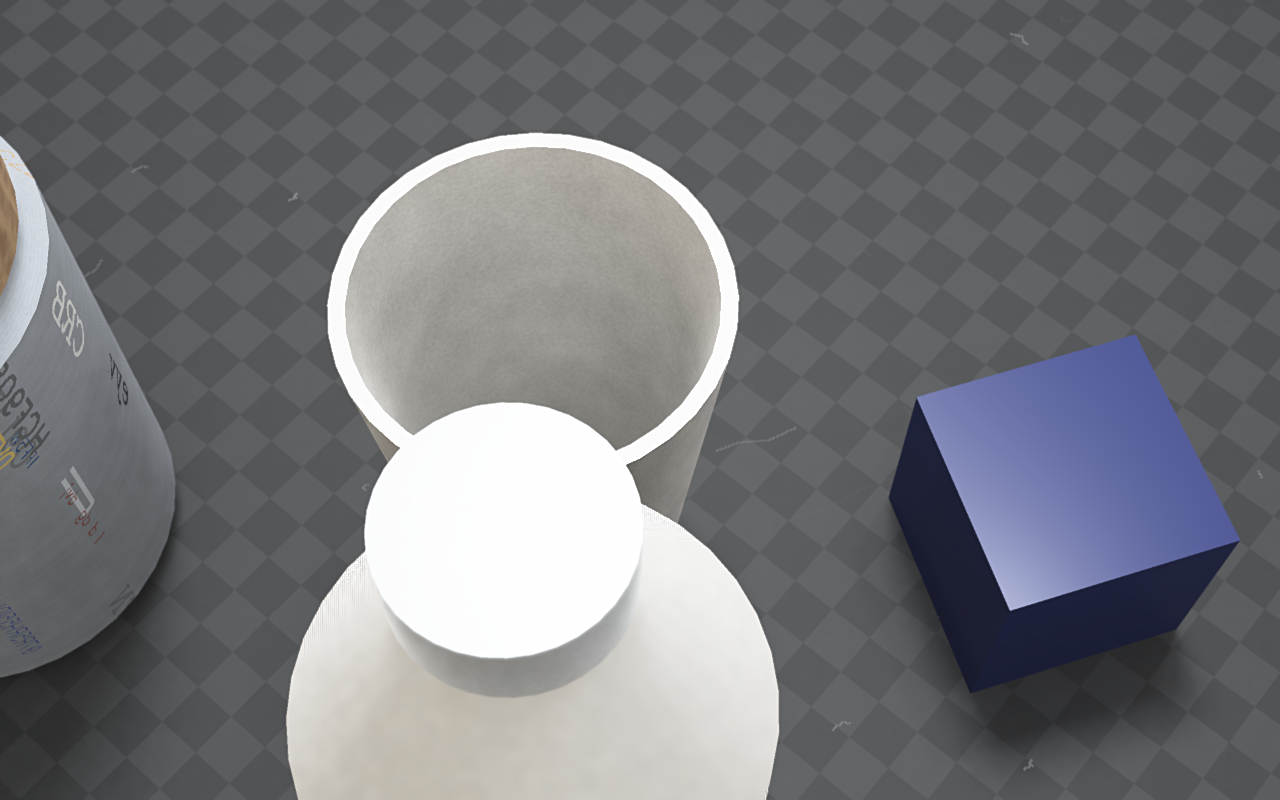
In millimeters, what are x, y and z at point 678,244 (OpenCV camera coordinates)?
(7, -29, 342)

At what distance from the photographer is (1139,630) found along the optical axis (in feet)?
1.295

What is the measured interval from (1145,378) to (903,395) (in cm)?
6.8

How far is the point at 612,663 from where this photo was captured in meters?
0.215

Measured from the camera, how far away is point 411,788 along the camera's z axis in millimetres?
224

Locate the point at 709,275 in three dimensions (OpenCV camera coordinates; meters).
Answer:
(0.013, -0.023, 0.333)

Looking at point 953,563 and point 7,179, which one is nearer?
point 7,179

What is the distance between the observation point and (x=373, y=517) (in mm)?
199

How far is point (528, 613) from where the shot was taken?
0.636ft

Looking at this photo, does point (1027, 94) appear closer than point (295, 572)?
No

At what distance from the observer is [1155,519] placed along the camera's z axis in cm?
36.2

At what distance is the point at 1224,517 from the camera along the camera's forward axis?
363 mm

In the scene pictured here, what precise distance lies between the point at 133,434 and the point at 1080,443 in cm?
19.3

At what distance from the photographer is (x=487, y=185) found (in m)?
0.346

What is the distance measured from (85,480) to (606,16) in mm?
198

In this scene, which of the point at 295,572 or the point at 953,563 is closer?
the point at 953,563

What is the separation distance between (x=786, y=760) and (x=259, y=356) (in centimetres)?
15.6
